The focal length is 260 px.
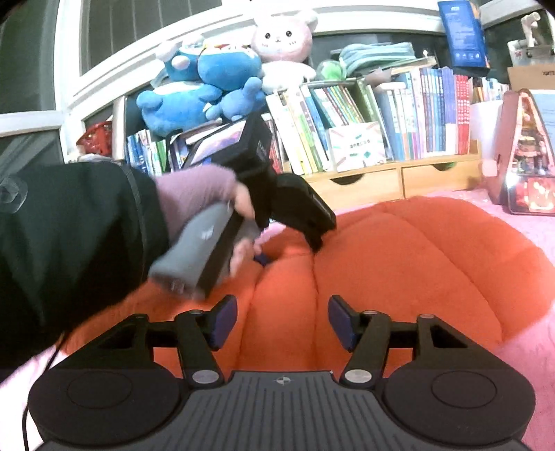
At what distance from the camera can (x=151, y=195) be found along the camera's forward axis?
0.469 feet

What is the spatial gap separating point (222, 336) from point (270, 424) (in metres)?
0.058

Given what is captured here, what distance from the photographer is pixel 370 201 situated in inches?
20.90

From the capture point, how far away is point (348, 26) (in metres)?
0.539

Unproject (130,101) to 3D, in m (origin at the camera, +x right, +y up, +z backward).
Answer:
(-0.358, 0.322, -0.472)

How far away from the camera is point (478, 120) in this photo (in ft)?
1.459

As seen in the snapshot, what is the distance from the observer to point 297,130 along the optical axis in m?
0.557

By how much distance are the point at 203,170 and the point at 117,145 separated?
0.482 metres

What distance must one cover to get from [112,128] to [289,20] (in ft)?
1.692

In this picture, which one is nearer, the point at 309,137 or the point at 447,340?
the point at 447,340

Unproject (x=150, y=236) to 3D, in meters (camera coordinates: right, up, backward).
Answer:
(-0.078, 0.001, -0.138)

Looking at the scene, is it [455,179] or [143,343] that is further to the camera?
[455,179]

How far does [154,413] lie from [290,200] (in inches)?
8.51

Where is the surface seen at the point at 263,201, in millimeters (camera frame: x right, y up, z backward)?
(-18, 34, -237)

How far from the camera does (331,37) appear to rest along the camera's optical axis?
565mm

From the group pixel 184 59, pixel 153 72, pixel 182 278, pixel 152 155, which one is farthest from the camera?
pixel 153 72

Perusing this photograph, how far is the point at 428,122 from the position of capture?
49.9cm

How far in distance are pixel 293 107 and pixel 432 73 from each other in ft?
1.177

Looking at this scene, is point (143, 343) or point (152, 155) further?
point (152, 155)

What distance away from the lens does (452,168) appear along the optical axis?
489mm

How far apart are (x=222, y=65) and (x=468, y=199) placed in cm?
59.4

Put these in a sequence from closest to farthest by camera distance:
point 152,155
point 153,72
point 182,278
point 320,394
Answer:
point 320,394
point 182,278
point 152,155
point 153,72

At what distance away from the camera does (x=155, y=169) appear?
1.723 ft
